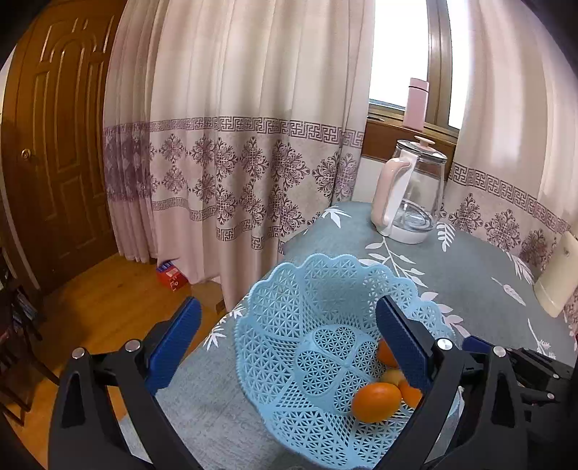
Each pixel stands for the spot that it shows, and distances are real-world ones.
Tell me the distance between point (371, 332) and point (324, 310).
2.5 inches
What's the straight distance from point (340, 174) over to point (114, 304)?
53.2 inches
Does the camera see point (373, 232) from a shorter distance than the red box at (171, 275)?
yes
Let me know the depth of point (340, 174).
24.9 inches
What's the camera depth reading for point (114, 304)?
38.1 inches
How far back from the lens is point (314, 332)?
8.6 inches
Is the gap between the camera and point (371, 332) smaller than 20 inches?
yes
